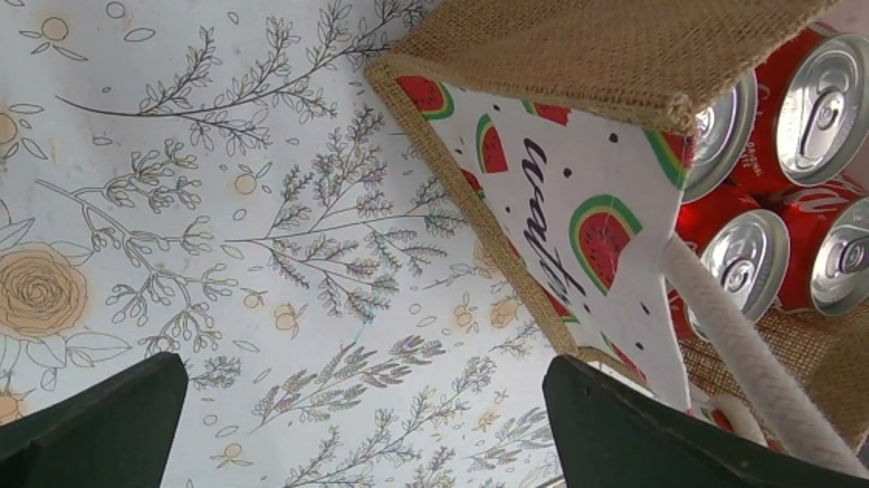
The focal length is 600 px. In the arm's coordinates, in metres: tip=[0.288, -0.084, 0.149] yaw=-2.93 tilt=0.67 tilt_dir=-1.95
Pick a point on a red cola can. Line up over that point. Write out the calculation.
Red cola can: at (812, 116)
Spot straight below the gripper: (240, 234)
Error right in the picture: about 0.183 m
Error up in the picture: about 0.055 m
Picture right, in the arm's axes = (cos(yaw), sin(yaw)) = (cos(-2.93), sin(-2.93)) = (-0.978, -0.210)
Picture up, in the arm's axes = (-sin(yaw), cos(yaw)) = (0.210, -0.978)
Move = error right * picture right + error up * picture up = 0.183 * (-0.978, -0.210) + 0.055 * (0.210, -0.978) = (-0.167, -0.092) m
Goal = tip + move = (0.288, -0.084) + (-0.167, -0.092) = (0.121, -0.176) m
Length of the move = sqrt((-0.167)^2 + (-0.092)^2) = 0.191 m
Lined up before the move (within 0.02 m)? 0.191 >= 0.02, so no
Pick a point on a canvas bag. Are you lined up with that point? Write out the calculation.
Canvas bag: at (592, 39)
Spot straight below the gripper: (240, 234)
Error right in the picture: about 0.096 m
Error up in the picture: about 0.079 m
Picture right, in the arm's axes = (cos(yaw), sin(yaw)) = (cos(-2.93), sin(-2.93)) = (-0.978, -0.210)
Picture up, in the arm's axes = (-sin(yaw), cos(yaw)) = (0.210, -0.978)
Move = error right * picture right + error up * picture up = 0.096 * (-0.978, -0.210) + 0.079 * (0.210, -0.978) = (-0.077, -0.097) m
Goal = tip + move = (0.288, -0.084) + (-0.077, -0.097) = (0.211, -0.181) m
Length of the move = sqrt((-0.077)^2 + (-0.097)^2) = 0.124 m
Lined up (within 0.02 m)? 0.124 >= 0.02, so no
